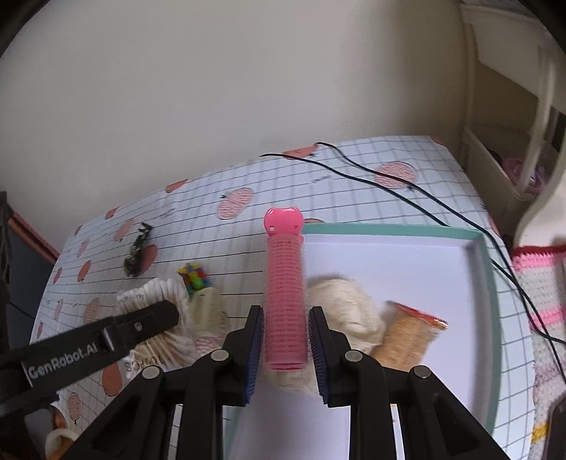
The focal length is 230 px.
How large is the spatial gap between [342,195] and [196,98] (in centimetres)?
34.4

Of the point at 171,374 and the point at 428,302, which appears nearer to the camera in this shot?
the point at 171,374

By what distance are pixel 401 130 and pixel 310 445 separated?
0.520m

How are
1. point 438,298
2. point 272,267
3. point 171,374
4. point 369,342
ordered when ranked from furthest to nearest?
point 438,298 → point 369,342 → point 272,267 → point 171,374

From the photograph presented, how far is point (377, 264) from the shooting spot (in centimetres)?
23.2

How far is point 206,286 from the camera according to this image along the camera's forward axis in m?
0.261

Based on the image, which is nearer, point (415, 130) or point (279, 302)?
point (279, 302)

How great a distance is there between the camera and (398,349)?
0.492 ft

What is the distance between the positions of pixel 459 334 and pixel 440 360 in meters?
0.033

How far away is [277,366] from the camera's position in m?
0.102

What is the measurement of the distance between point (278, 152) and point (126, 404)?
1.571ft

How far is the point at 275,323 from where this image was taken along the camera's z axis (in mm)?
108

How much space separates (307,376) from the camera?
0.147 metres

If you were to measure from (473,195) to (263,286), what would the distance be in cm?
32.1

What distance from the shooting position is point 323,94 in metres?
0.370

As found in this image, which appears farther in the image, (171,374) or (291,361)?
(291,361)

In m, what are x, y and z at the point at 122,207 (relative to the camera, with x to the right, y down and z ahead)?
(-0.467, -0.078, 0.553)

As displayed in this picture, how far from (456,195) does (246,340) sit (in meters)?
0.326

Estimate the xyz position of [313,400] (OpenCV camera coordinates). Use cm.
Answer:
(2.8, 15.2, 16.5)

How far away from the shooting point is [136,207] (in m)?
0.512

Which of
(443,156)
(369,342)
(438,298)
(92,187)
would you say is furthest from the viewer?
(92,187)

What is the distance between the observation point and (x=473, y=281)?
7.06 inches

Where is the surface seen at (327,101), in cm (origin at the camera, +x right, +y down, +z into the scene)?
(8.2, -24.2, 37.9)
